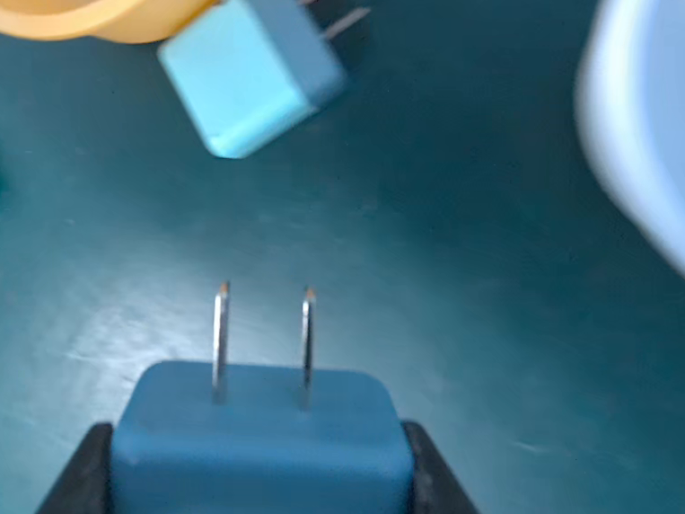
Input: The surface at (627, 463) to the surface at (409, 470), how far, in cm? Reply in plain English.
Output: In the real scene, the surface at (627, 463) and the surface at (409, 470) are separated by 14.5 centimeters, point to point.
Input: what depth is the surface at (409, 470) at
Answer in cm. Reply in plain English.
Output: In camera coordinates, the surface at (409, 470) has a depth of 7.8 centimeters.
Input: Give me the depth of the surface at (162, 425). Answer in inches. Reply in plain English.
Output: In camera coordinates, the surface at (162, 425) has a depth of 2.9 inches.
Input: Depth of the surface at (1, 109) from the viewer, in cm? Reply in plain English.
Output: Looking through the camera, the surface at (1, 109) is about 21.0 centimeters away.
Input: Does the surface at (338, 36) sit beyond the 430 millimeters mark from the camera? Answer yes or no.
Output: no
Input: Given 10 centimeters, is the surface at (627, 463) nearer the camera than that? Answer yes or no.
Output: no
